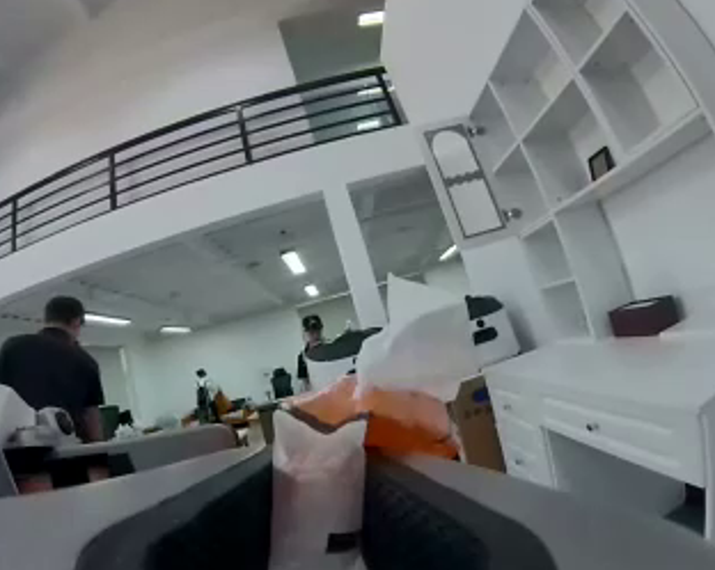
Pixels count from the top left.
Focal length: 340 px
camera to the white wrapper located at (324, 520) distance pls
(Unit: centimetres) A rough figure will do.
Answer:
around 9 centimetres
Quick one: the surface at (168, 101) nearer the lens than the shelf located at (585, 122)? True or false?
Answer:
false
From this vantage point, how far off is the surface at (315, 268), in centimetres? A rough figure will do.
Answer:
around 562 centimetres
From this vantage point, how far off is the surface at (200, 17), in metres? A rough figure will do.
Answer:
around 3.30 metres
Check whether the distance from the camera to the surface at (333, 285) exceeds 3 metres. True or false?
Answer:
true
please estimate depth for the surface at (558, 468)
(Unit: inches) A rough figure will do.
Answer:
around 39 inches
